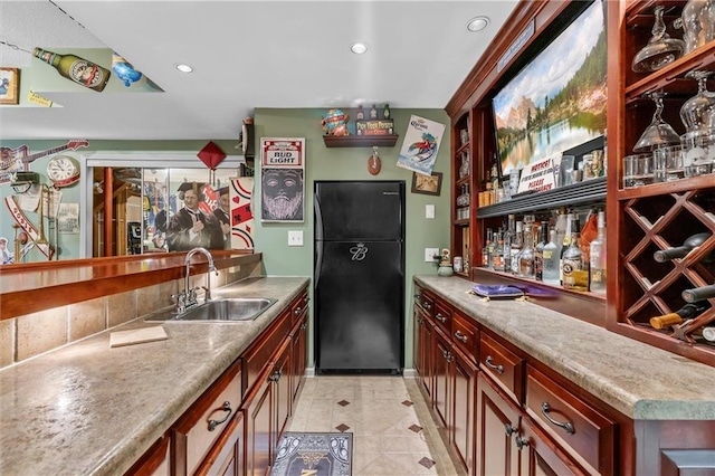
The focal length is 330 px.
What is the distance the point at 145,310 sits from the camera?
1.46 meters

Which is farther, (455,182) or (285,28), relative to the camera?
(455,182)

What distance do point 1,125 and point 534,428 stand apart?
5641 millimetres

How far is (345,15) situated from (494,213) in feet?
4.74

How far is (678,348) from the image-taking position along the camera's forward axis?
2.90 ft

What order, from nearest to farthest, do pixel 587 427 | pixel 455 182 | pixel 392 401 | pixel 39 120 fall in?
pixel 587 427 < pixel 392 401 < pixel 455 182 < pixel 39 120

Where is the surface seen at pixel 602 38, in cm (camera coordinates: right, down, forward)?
(93, -75, 125)

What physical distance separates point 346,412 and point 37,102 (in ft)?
13.0

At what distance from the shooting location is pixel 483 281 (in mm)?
2305

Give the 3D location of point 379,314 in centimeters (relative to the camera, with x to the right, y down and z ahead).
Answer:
(19, 67, 291)

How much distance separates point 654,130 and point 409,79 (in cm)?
172

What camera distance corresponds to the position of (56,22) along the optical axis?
87.5 inches

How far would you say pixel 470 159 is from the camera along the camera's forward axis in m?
2.49

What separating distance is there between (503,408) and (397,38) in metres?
1.95

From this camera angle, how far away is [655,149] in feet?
3.40

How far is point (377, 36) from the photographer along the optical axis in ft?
6.24

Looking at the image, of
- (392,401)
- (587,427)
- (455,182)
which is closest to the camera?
(587,427)

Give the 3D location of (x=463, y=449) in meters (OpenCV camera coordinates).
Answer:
(0.51, 1.03, 1.60)

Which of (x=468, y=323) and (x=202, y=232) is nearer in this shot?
(x=468, y=323)

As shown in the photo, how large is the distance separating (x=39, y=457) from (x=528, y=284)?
1.82 m

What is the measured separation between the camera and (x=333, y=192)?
114 inches

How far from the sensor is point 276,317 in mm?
1664

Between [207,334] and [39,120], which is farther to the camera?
[39,120]
